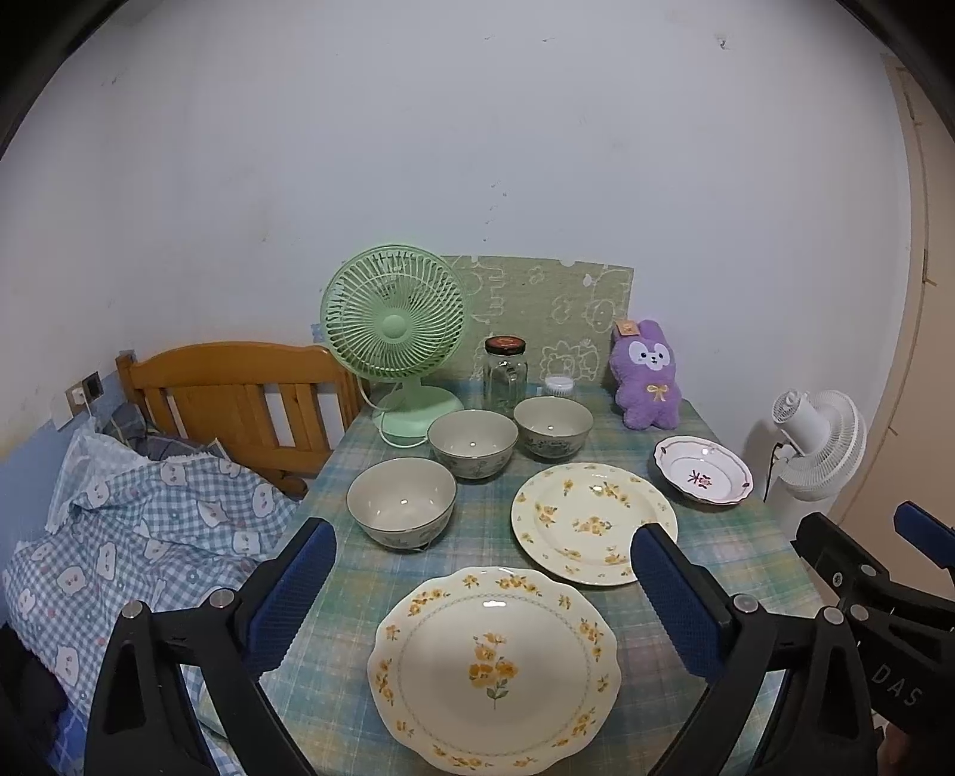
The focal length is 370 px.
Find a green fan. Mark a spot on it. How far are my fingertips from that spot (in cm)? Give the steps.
Where the fingertips would meet: pixel (480, 512), depth ≈ 13.1 cm
Green fan: pixel (393, 308), depth ≈ 47.5 cm
Forward = object depth - fingertip depth = 47.5 - 13.1 = 34.4 cm
Right of the fingertips ≈ -12.0 cm
Down from the fingertips ≈ -18.3 cm
Straight-line distance = √(forward² + right² + down²) = √(34.4² + (-12.0)² + (-18.3)²) = 40.8 cm
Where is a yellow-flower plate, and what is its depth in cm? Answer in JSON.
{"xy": [495, 672], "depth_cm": 27.1}
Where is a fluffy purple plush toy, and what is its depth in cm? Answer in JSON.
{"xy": [641, 362], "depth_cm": 63.8}
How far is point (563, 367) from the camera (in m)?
0.766
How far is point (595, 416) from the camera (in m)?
0.689
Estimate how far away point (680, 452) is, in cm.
55.0
